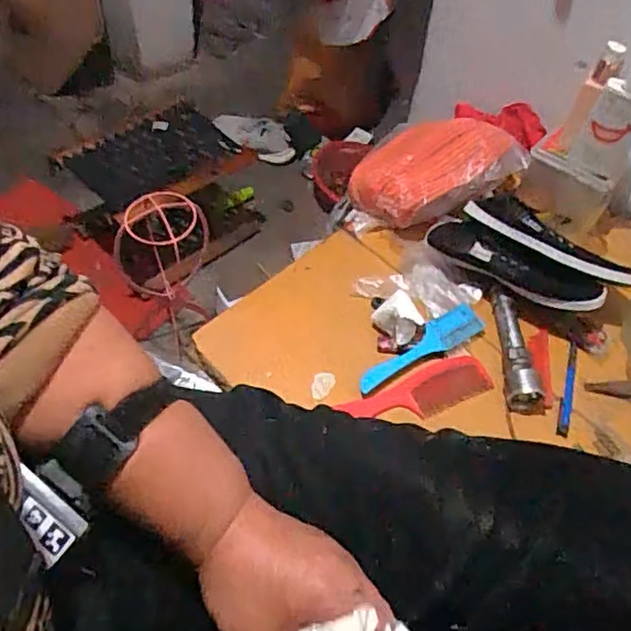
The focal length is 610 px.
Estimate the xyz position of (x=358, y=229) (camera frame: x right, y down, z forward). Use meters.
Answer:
(0.061, -0.123, 0.850)

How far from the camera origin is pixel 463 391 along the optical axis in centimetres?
73.6

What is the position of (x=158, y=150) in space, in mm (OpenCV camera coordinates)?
(-358, -379, 1358)

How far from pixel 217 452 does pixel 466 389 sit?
0.435 metres

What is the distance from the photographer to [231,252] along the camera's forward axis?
57.51 inches

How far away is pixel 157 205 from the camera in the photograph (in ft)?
3.275

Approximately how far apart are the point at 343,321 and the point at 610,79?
17.28 inches

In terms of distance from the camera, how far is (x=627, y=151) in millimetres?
773

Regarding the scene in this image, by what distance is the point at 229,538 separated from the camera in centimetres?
34.6

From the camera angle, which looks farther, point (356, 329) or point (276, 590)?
point (356, 329)

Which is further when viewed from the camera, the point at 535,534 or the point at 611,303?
the point at 611,303

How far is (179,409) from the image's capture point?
376 millimetres

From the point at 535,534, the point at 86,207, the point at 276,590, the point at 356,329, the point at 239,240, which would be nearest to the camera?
the point at 276,590

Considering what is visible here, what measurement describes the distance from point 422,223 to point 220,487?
0.573m

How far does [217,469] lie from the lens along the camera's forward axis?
363 millimetres

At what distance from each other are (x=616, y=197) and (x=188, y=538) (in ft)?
2.428

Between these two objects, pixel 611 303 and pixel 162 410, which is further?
pixel 611 303

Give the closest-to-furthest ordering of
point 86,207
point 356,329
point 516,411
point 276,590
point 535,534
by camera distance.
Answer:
point 276,590
point 535,534
point 516,411
point 356,329
point 86,207

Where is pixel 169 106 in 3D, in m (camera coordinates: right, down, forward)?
(-0.313, -0.451, 1.270)

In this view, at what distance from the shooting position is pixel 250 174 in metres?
1.492

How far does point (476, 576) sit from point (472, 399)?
28.4cm

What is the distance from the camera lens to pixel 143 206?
38.73 inches

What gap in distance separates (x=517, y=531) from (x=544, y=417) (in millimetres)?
272
